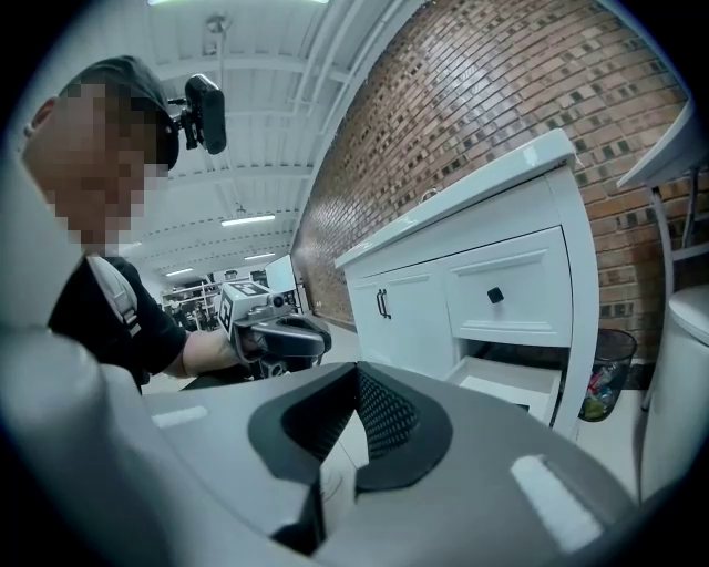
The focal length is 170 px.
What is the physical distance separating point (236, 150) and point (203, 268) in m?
3.482

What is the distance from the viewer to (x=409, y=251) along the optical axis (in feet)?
1.683

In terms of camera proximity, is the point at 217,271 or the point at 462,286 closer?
the point at 462,286

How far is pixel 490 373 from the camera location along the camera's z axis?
0.341 meters

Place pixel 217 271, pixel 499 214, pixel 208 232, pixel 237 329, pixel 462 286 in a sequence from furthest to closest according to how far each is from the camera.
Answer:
pixel 217 271 > pixel 208 232 > pixel 462 286 > pixel 499 214 > pixel 237 329

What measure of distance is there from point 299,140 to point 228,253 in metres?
3.423

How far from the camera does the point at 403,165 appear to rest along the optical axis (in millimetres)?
1005

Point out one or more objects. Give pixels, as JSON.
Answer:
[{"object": "small waste bin", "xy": [603, 378]}, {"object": "drawer", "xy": [511, 382]}]

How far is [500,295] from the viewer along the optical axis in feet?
0.929

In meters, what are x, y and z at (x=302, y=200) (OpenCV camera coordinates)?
(-1.156, -1.778, 3.366)

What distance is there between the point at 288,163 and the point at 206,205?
79.11 inches

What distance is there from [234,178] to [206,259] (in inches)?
106.21

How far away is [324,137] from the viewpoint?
1.982m

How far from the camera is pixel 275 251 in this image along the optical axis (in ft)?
14.407

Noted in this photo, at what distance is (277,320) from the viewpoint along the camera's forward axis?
21.8cm

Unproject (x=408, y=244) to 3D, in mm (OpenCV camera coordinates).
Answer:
(166, -120, 509)

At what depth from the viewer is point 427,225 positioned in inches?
16.70

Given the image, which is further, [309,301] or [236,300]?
[309,301]
